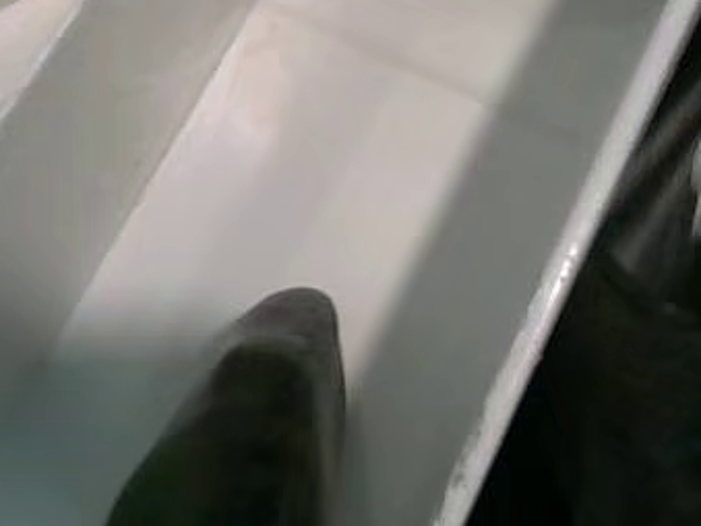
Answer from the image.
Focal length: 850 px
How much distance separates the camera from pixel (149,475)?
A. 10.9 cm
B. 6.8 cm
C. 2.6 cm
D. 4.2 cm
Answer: B
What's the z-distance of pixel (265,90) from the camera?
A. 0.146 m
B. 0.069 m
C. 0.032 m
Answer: A
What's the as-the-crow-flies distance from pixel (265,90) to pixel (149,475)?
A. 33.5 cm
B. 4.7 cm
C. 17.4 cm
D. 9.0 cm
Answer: D
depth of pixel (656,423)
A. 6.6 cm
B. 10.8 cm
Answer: A
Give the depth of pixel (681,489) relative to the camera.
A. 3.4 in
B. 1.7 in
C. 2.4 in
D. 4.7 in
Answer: C
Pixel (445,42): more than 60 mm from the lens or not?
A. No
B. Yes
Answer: B
